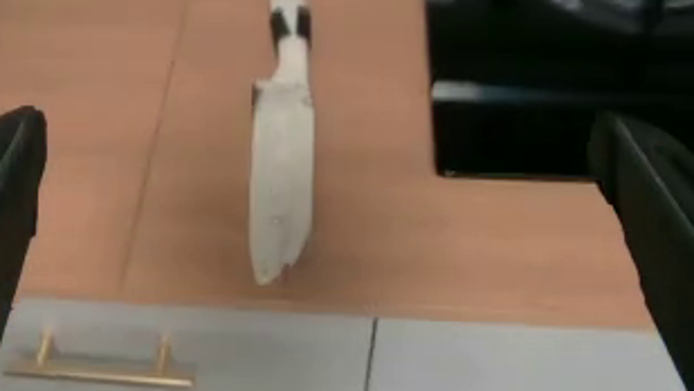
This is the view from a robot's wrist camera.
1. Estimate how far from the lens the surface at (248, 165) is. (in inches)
Roughly 19.3 inches from the viewpoint.
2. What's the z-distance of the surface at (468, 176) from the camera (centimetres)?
The depth is 49.2 centimetres.
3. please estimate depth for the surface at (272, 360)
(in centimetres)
54.4 centimetres.
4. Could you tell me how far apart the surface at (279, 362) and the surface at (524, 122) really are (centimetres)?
Just about 24.7 centimetres.
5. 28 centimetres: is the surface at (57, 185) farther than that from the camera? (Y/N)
Y.
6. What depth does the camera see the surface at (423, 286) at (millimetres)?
The surface at (423, 286) sits about 451 millimetres away.
